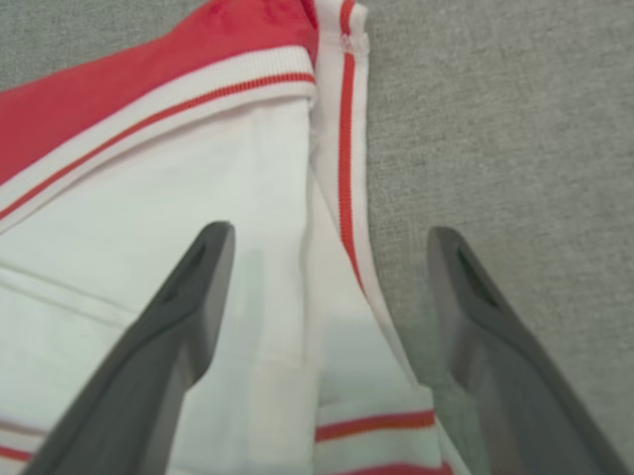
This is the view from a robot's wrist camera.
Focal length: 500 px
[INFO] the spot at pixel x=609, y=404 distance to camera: 5 in.
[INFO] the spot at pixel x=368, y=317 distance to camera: 5 in.
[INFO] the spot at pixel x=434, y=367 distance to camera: 5 in.
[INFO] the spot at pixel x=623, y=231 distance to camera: 5 in.
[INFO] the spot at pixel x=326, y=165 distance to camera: 5 in.
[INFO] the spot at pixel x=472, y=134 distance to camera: 5 in.
